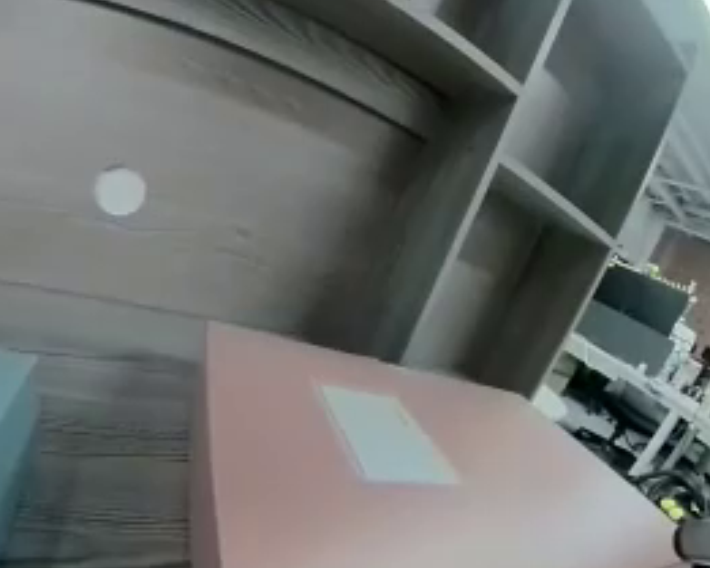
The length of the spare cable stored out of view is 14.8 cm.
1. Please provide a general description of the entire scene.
The tilted view shows a pink box-like object with a pale rectangular patch in front of grey-brown wood-grain shelving. Part of a blue-green object is visible at the left edge, and a white round spot appears on the wood panel. A cluttered work area with a desk and dark monitor-like panels can be seen in the background on the right.
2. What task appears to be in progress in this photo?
The camera appears to be positioned for handling or inspecting a box, although the exact task is not clear.
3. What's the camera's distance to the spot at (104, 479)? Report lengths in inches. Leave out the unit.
7.1
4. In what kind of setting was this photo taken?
The photo appears to have been taken in an indoor office or workshop, at a piece of wood-grain furniture with shelves.
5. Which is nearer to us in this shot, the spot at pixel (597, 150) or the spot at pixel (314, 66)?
spot at pixel (314, 66)
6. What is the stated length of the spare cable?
The stated length is 14.8 cm.
